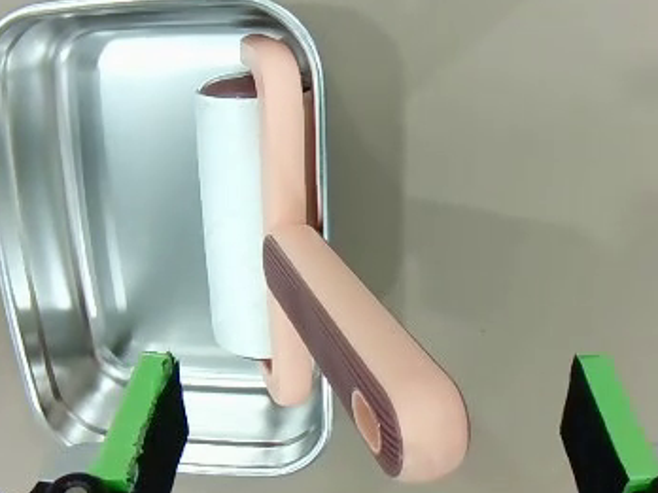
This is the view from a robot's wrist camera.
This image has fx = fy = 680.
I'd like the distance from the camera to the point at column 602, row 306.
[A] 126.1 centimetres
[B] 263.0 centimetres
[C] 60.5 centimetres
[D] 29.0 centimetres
D
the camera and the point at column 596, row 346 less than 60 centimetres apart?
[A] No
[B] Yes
B
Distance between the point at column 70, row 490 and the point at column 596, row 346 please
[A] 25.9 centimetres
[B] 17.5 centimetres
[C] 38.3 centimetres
A
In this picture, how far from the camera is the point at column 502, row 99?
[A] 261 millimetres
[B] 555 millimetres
A
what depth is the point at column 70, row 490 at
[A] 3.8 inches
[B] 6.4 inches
A
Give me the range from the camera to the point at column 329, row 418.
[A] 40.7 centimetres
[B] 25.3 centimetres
B
